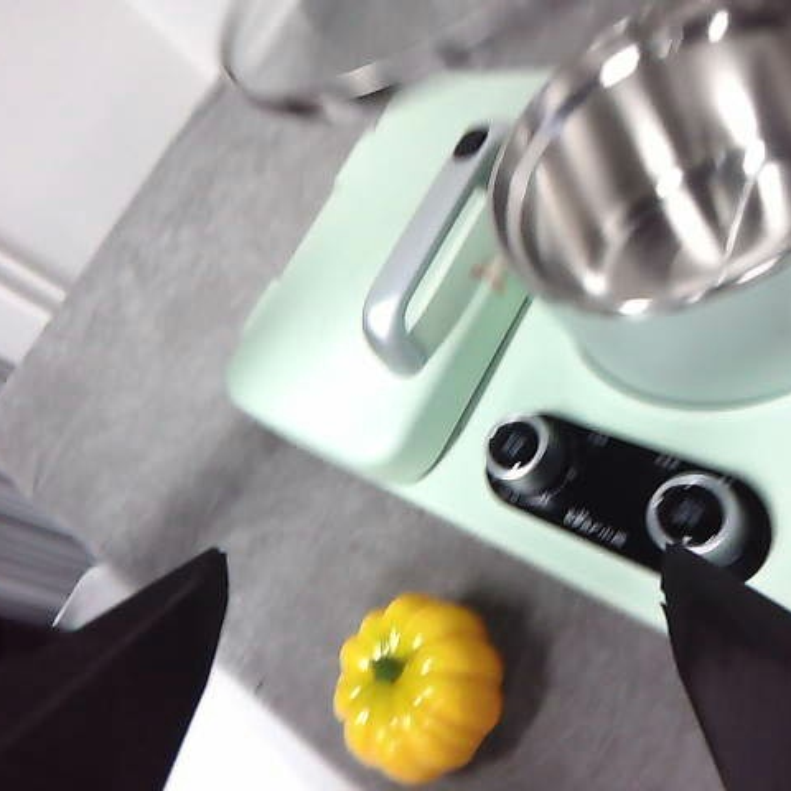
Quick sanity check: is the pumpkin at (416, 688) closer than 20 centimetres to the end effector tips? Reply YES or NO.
NO
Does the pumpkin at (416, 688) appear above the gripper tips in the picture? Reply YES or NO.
NO
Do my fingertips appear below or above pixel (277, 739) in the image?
above
